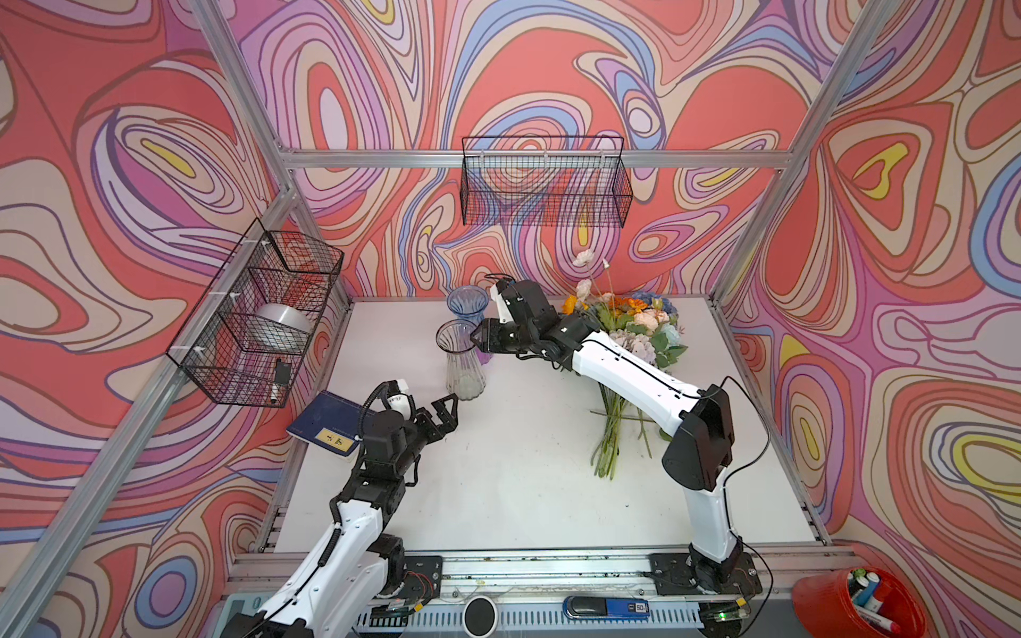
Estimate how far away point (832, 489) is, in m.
0.829
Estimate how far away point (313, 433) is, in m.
0.918
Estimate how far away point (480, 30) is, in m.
0.769
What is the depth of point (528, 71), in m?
0.822
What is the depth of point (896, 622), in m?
0.605
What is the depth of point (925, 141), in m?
0.644
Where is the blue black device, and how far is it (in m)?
(578, 608), 0.665 m
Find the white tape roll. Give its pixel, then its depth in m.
(283, 328), 0.712 m
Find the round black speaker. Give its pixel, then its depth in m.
(479, 614), 0.663 m
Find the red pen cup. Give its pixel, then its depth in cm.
(861, 601), 66.5 cm
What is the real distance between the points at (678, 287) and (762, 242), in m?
0.267
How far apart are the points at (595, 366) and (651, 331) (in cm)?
45.3
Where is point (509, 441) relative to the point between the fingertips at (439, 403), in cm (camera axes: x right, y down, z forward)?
14.8, 10.8, 9.9
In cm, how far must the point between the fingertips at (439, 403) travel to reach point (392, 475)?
22.2
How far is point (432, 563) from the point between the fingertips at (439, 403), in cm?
30.7
